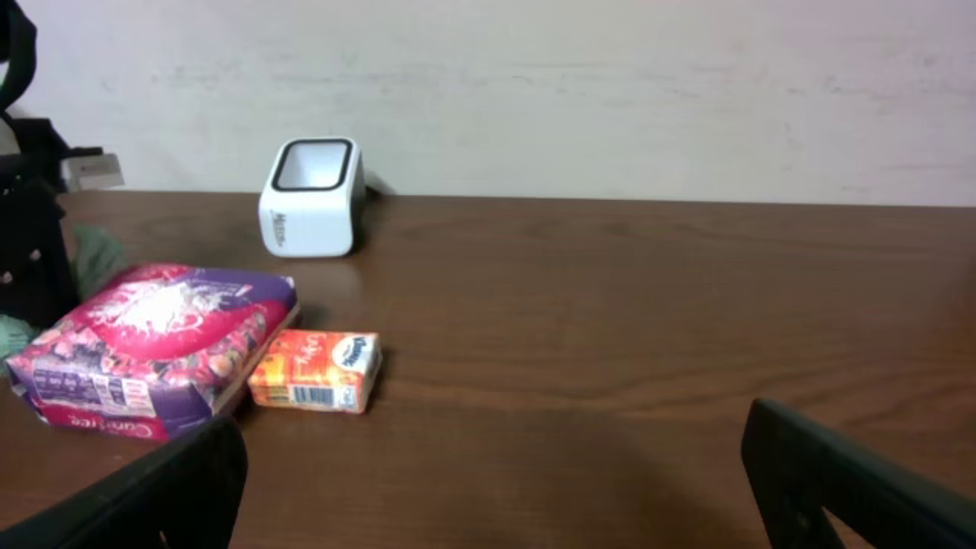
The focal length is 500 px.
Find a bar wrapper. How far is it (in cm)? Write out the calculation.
Pixel: (316, 368)
Opposite edges: (312, 408), (317, 331)
Size in the image = sqrt((317 - 312)**2 + (408 - 331)**2) = 77 px
True size ~ 5.0 cm
Depth = focal length * true size / size in the image = 500 * 5.0 / 77 = 32.5 cm
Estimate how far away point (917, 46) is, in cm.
48.1
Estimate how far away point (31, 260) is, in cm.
29.0
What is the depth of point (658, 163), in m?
0.566
